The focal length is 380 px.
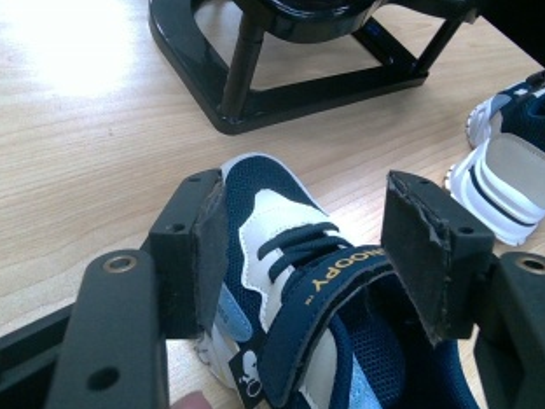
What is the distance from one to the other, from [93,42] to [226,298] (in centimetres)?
24.8

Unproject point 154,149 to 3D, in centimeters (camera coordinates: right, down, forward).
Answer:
(-8.0, -3.8, 26.0)

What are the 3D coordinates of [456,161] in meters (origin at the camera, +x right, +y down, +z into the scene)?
(0.176, -0.041, 0.356)

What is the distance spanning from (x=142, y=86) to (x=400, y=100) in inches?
9.91

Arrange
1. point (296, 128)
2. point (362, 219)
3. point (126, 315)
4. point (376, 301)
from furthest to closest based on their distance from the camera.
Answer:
point (296, 128) → point (362, 219) → point (376, 301) → point (126, 315)

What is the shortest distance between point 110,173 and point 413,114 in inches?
11.44

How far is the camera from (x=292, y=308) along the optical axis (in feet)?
0.446

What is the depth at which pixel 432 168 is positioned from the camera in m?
0.339

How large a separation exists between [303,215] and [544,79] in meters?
0.264

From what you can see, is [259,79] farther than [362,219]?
Yes

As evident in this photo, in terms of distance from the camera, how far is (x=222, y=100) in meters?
0.277

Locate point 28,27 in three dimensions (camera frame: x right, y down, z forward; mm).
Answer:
(-186, -136, 291)

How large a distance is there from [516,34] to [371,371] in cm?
71.9

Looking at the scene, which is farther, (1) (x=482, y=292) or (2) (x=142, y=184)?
(2) (x=142, y=184)

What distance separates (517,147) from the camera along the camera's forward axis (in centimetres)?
28.7

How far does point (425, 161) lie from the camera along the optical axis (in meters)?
0.341

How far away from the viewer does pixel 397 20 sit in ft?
1.625

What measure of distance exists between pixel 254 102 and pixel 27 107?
156mm

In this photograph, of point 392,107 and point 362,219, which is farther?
point 392,107

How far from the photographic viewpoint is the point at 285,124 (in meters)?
0.314

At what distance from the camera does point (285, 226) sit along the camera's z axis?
0.187 m

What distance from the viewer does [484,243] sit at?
75 mm

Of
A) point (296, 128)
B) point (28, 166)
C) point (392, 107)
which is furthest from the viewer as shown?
point (392, 107)
